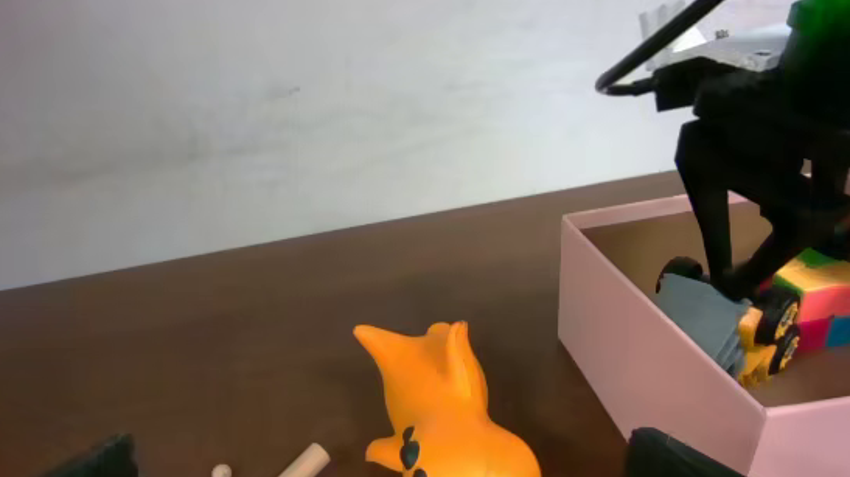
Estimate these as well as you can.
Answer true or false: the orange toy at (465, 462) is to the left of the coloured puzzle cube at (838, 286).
true
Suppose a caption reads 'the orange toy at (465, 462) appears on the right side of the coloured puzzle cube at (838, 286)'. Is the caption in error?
yes
